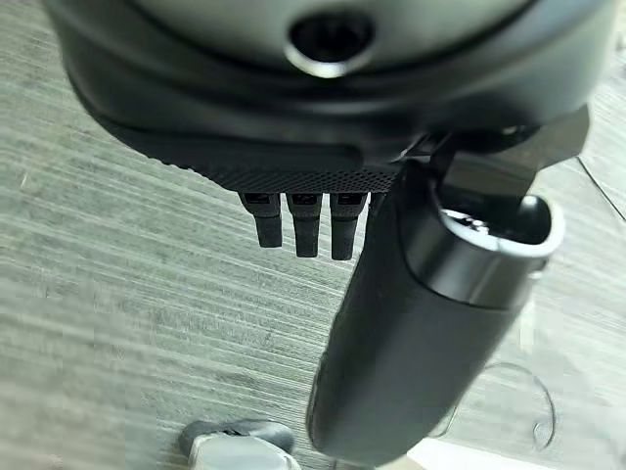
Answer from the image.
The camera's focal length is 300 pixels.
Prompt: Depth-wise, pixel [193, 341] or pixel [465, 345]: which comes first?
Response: pixel [465, 345]

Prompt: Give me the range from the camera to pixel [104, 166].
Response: approx. 21 inches

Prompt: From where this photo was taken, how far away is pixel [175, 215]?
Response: approx. 21 inches

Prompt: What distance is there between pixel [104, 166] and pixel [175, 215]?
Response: approx. 6 inches

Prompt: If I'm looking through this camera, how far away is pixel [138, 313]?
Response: approx. 20 inches

